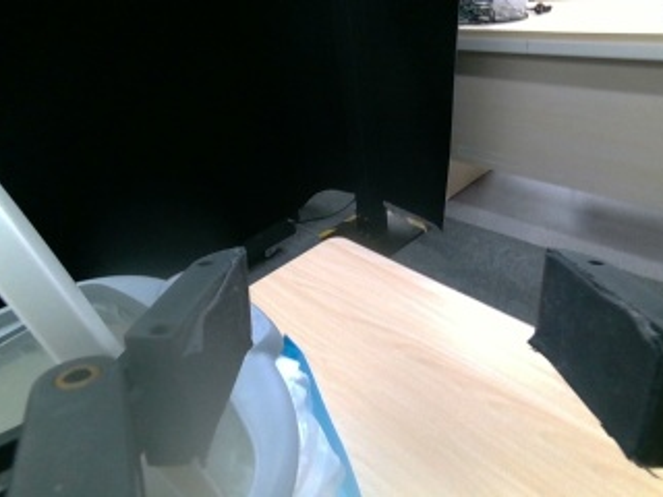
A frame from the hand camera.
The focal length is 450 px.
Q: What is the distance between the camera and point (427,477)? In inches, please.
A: ~14.3 inches
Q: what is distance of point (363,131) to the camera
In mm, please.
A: ~1465 millimeters
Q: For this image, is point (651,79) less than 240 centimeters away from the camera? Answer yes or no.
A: yes
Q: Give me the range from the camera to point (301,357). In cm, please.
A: ~17.4 centimeters
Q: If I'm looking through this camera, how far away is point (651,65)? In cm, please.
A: ~112.6 centimeters
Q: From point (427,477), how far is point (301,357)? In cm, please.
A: ~25.4 centimeters
